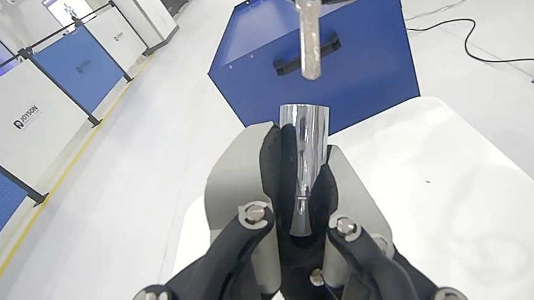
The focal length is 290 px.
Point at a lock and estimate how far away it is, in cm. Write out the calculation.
Location: (301, 159)
Edge pixels: (304, 104), (304, 236)
Size in pixels = 236 - 104 = 132 px
Physical size ~ 4.8 cm
Distance from the camera = focal length * physical size / size in pixels = 290 * 4.8 / 132 = 10.5 cm
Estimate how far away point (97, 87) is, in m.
4.211
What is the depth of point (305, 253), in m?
0.107
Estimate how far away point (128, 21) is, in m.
5.313
